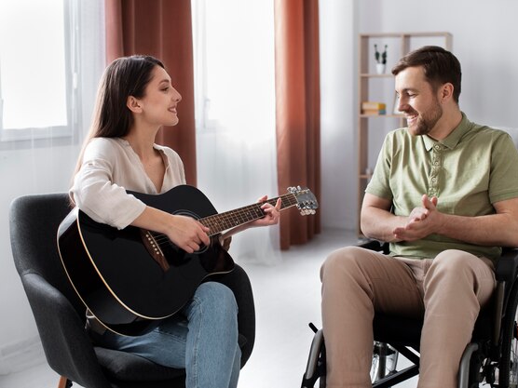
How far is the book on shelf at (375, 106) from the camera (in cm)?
516.4
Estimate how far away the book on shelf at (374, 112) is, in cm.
514.5
